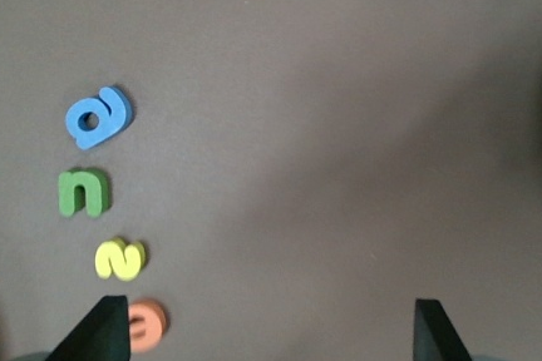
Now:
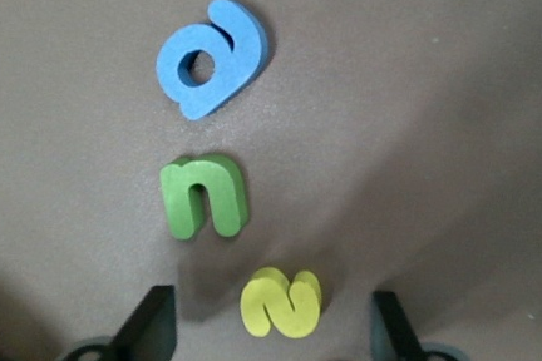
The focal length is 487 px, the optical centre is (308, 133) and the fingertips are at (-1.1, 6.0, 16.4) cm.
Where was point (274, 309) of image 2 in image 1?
[115, 261]
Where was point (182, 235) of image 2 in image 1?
[66, 213]
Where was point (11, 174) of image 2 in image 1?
out of view
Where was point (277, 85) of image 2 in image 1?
[134, 136]
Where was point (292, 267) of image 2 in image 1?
[129, 238]
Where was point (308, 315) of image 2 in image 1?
[133, 267]
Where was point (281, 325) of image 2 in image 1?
[118, 271]
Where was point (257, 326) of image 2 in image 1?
[103, 270]
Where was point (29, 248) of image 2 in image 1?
out of view
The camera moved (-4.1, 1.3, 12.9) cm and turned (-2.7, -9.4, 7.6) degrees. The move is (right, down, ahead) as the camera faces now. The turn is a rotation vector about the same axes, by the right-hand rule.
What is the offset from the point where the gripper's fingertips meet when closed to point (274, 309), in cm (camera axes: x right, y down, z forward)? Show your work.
Same point in image 1: (115, 261)
Lens distortion: small
Without the rotation = (115, 261) rotated by (2.7, 9.4, -7.6) degrees = (220, 249)
Parallax in y = 249 - 309 = -60 px
Pixels from centre = 249 - 133 = 116 px
Depth = (focal length · move down - pixels from centre · move ahead) / parallax = (487 · 1.3 - 116 · 12.9) / (-60) = (633.1 - 1496.4) / (-60) = -863.3 / (-60) = 14.4 cm
Right of the camera = (x - centre x) · depth / focal length = (274 - 308) · 14.4 / 487 = -1.0 cm
Down from the camera = (y - centre y) · depth / focal length = (309 - 133) · 14.4 / 487 = 5.2 cm
Offset = (right, down, depth) - fingertips = (-1.0, 5.2, 14.4) - (-1.1, 6.0, 16.4) = (0.1, -0.8, -2.0) cm
Between the fingers? yes
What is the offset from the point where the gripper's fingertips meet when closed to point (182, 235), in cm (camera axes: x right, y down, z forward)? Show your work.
Same point in image 1: (66, 213)
Lens distortion: small, but the parallax is too slight for a reliable depth
Depth by eye ≈ 15.0 cm
Right of the camera = (x - centre x) · depth / focal length = (182 - 308) · 15.0 / 487 = -3.9 cm
Down from the camera = (y - centre y) · depth / focal length = (235 - 133) · 15.0 / 487 = 3.1 cm
Offset = (right, down, depth) - fingertips = (-3.9, 3.1, 15.0) - (-1.1, 6.0, 16.4) = (-2.8, -2.9, -1.4) cm
Between the fingers? no
